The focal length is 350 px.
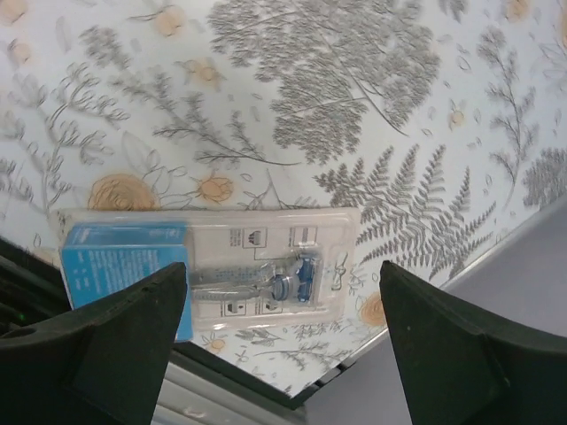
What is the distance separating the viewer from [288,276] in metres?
0.262

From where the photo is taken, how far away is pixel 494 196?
264mm

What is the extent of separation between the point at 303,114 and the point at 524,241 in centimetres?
23.3

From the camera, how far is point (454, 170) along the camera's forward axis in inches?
9.64

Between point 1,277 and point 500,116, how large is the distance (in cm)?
34.0

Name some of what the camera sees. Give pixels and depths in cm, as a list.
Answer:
- blister pack [266, 257]: 25.0 cm

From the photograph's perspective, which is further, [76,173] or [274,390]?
[274,390]

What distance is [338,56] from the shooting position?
19.3 centimetres

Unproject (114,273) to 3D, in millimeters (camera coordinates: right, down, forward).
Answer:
(-100, 34, 205)

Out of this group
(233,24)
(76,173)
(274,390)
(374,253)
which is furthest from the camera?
(274,390)

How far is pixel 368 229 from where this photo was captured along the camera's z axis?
0.841 ft

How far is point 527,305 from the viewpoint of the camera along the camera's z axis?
28.0cm

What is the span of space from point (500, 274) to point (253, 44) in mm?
277

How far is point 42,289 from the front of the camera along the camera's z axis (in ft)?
0.744

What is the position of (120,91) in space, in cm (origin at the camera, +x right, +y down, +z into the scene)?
(-8.5, -6.5, 18.0)

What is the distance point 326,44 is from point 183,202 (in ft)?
0.407

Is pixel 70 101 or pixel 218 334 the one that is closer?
pixel 70 101

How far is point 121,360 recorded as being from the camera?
3.14 inches
